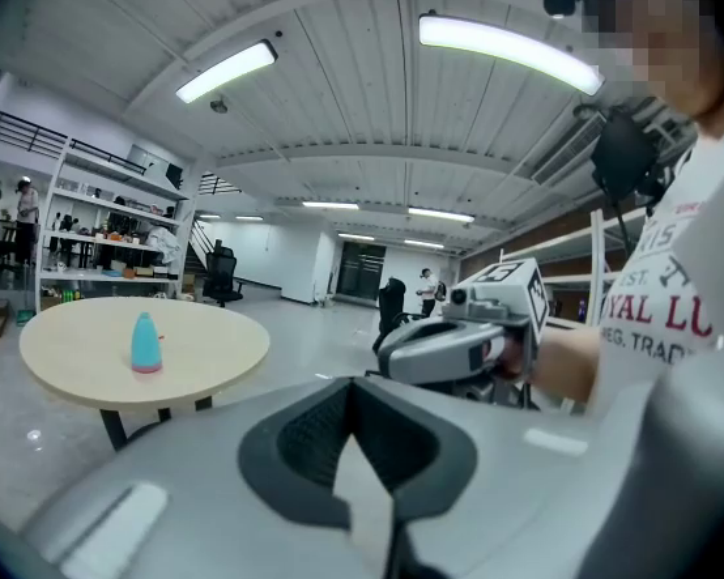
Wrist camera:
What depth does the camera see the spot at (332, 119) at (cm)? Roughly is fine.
187 cm

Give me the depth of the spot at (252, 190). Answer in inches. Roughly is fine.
153 in

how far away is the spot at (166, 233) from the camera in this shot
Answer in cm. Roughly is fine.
189 cm

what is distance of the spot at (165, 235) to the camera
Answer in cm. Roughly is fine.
187 cm

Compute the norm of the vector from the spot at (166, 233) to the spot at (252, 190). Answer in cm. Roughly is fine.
256 cm

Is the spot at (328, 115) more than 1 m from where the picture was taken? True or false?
True

